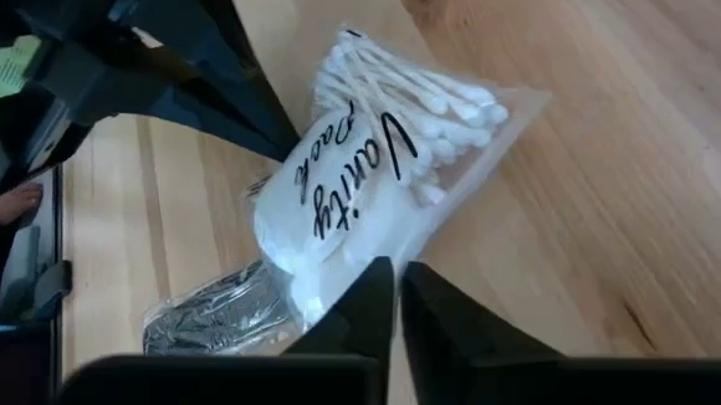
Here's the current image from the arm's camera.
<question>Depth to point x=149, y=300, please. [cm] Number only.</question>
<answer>22.8</answer>
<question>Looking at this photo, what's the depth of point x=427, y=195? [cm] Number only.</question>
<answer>11.3</answer>
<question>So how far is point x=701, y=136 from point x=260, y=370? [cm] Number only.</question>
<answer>11.0</answer>
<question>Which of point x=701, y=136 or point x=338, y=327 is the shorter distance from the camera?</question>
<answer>point x=338, y=327</answer>
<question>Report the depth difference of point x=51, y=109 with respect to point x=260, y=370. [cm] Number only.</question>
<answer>12.3</answer>
